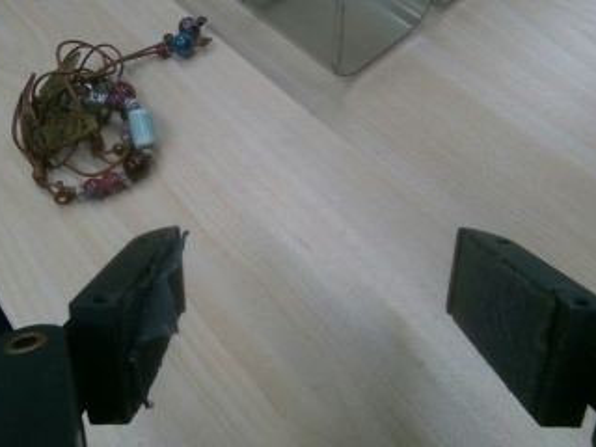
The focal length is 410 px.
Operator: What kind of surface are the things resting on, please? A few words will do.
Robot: A light wood-grain surface
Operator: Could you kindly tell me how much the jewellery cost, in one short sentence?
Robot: I'm afraid the photo can't tell me what it cost.
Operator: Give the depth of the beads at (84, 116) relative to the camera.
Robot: 16.2 centimeters.
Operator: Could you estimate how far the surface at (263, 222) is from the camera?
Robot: 15.2 centimeters.
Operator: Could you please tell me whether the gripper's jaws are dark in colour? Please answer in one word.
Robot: Yes
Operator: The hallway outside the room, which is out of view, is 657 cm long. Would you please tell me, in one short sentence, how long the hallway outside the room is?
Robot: The hallway outside the room is 657 cm long.
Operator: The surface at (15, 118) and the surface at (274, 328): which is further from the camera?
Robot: The surface at (15, 118).
